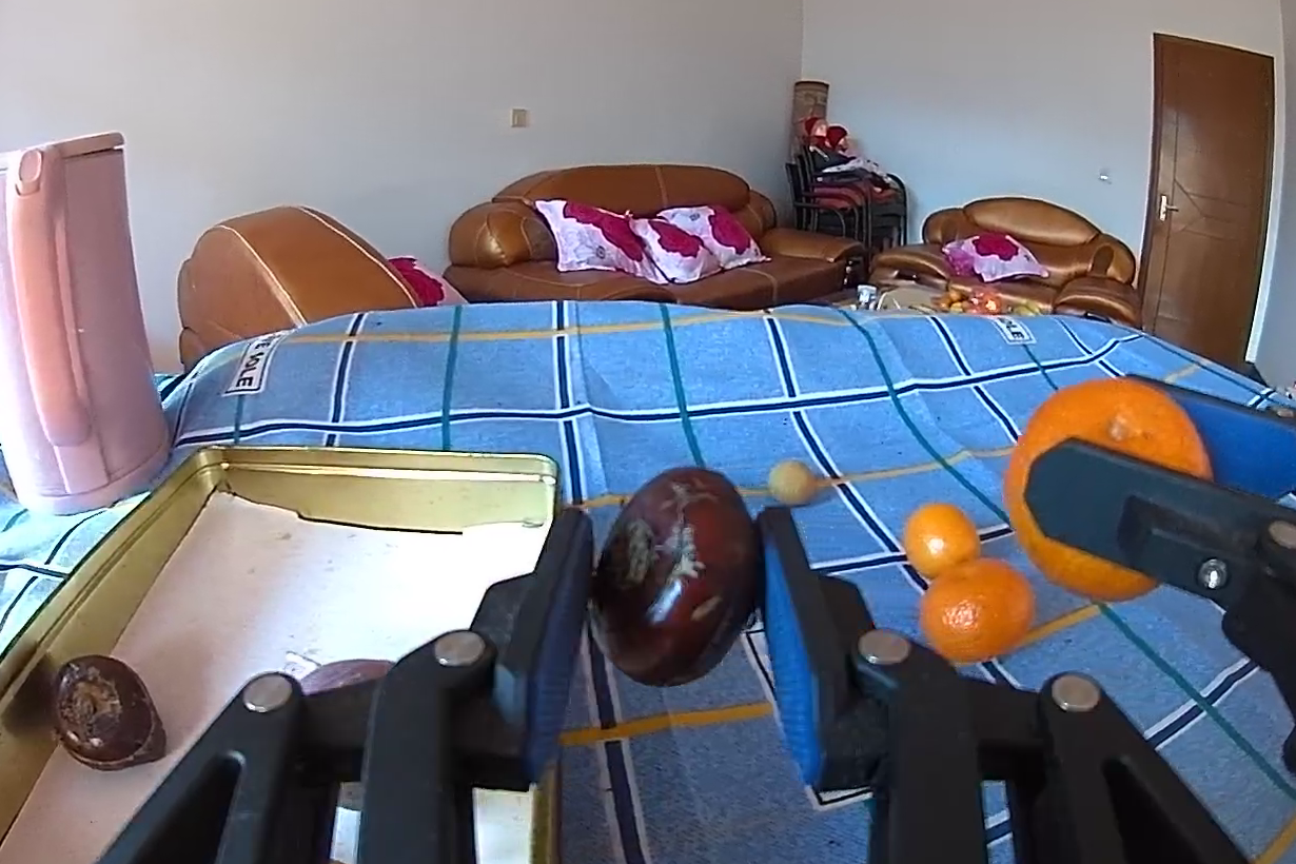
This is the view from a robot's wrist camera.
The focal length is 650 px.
- Ignore everything else; how wide is the chestnut near (674, 587)? A rough figure will do.
- Around 3 centimeters
- How far off is the chestnut near (674, 587) from whoever took this picture? A rough figure will do.
- Around 10 centimeters
- Depth reading at the smaller oval orange fruit near (938, 538)? A rough figure will do.
- Around 27 centimeters
- I'd like the distance from the camera to the tray near (475, 496). A rough figure will do.
- Around 29 centimeters
